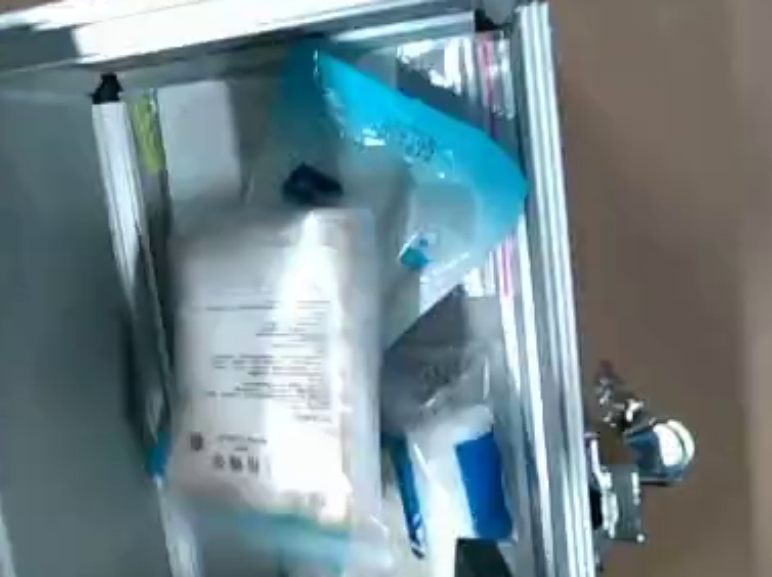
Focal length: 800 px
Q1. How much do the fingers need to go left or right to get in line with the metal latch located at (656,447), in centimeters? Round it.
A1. 10 right

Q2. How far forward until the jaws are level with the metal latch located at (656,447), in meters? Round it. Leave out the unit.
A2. 0.03

